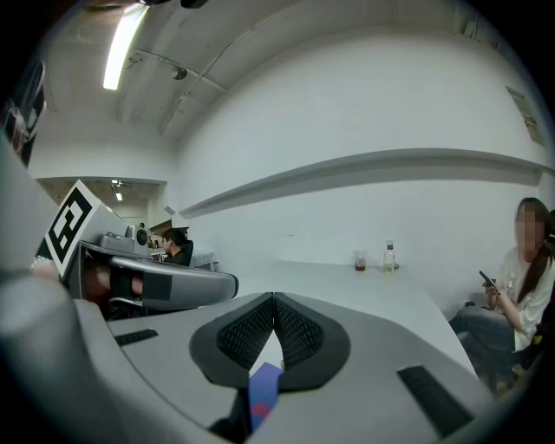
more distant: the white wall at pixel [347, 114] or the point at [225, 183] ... the point at [225, 183]
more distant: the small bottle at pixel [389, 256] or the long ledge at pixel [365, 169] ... the long ledge
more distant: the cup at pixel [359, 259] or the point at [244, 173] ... the point at [244, 173]
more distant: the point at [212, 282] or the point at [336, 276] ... the point at [336, 276]
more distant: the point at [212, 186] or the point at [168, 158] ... the point at [168, 158]
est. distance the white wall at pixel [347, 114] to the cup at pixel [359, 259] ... 97 cm
